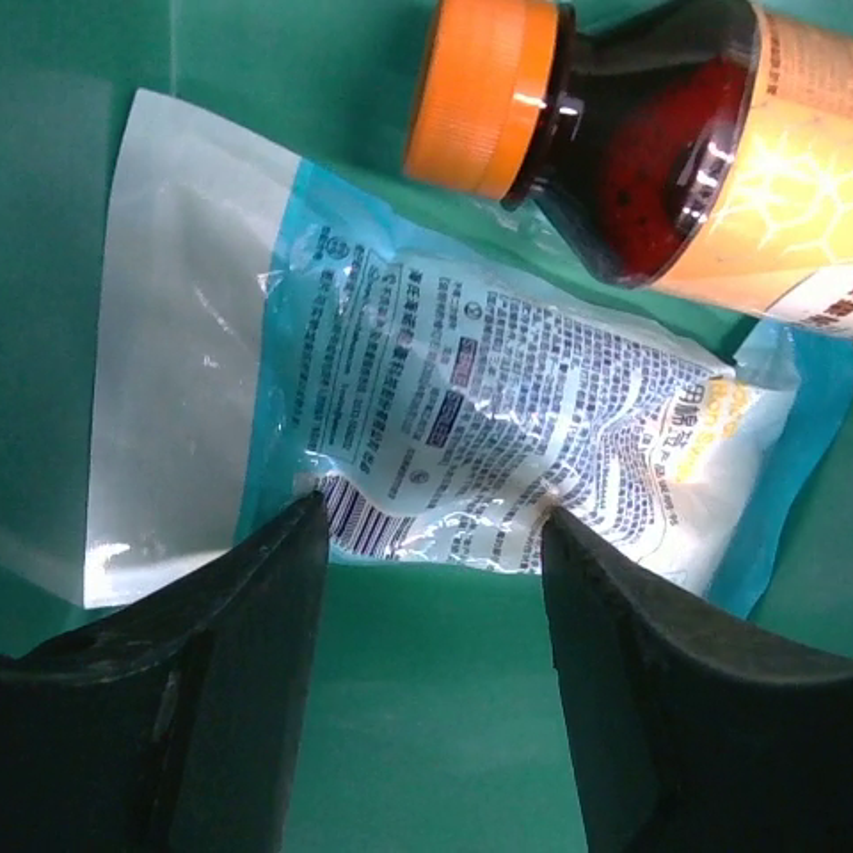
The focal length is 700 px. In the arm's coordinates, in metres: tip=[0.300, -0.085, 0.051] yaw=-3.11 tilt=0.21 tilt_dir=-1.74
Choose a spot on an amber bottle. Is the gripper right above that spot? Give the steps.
Amber bottle: at (773, 160)
Spot straight below the gripper: (432, 519)
Offset right in the picture ≈ 0.047 m
Offset up in the picture ≈ 0.079 m
Picture right, in the arm's axes = (cos(yaw), sin(yaw)) = (cos(-3.11), sin(-3.11)) = (-1.000, -0.032)
Picture up, in the arm's axes = (-sin(yaw), cos(yaw)) = (0.032, -1.000)
Move = offset right × picture right + offset up × picture up = 0.047 × (-1.000, -0.032) + 0.079 × (0.032, -1.000) = (-0.044, -0.081) m
New position = tip + move = (0.300, -0.085) + (-0.044, -0.081) = (0.256, -0.166) m
Length of the move = √((-0.044)² + (-0.081)²) = 0.092 m
Lined up (within 0.02 m)? 0.092 ≥ 0.02, so no
